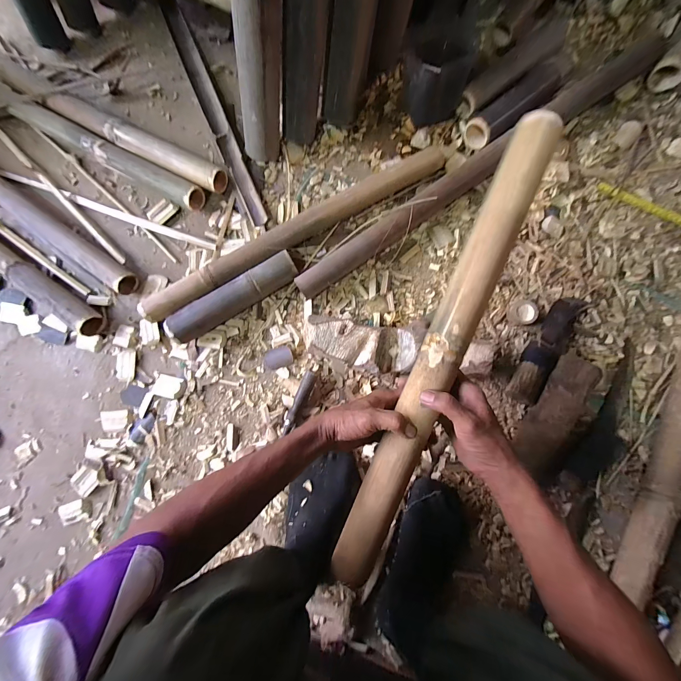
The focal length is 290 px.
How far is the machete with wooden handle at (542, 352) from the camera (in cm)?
54.1
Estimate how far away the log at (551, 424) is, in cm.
51.4
